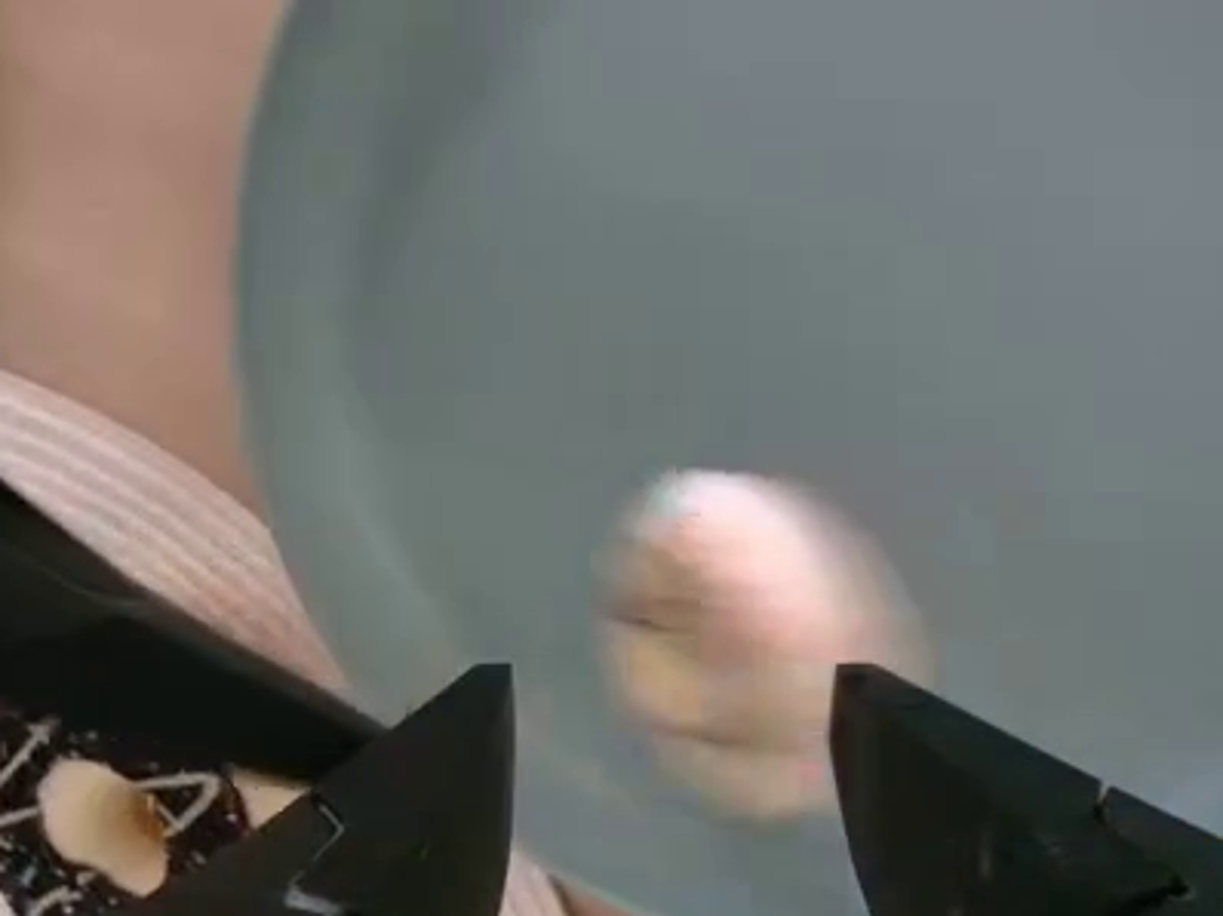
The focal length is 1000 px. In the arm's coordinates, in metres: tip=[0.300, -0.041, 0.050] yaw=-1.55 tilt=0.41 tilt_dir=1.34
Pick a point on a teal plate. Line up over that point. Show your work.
Teal plate: pixel (1089, 275)
Spot straight below the gripper: (784, 605)
Error right in the picture ≈ 0.036 m
Error up in the picture ≈ 0.048 m
Picture right, in the arm's axes = (cos(yaw), sin(yaw)) = (cos(-1.55), sin(-1.55)) = (0.021, -1.000)
Picture up, in the arm's axes = (-sin(yaw), cos(yaw)) = (1.000, 0.021)
Move = error right · picture right + error up · picture up = 0.036 · (0.021, -1.000) + 0.048 · (1.000, 0.021) = (0.049, -0.035) m
Goal = tip + move = (0.300, -0.041) + (0.049, -0.035) = (0.349, -0.076) m
Length of the move = √(0.049² + (-0.035)²) = 0.060 m
Lined up before the move (within 0.02 m)? 0.060 ≥ 0.02, so no
